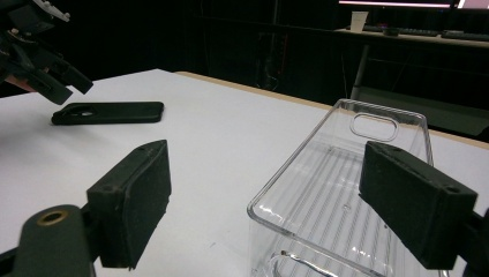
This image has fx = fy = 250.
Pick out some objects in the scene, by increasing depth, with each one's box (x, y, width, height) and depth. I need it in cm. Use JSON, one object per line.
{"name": "clear plastic bin", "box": [248, 99, 199, 178], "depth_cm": 23.9}
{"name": "black phone case", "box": [52, 102, 112, 23], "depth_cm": 41.9}
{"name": "black keyboard", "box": [441, 32, 48, 10], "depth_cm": 117.7}
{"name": "white cup", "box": [351, 12, 17, 21], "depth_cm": 126.6}
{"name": "black keyboard", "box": [346, 25, 93, 12], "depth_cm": 135.0}

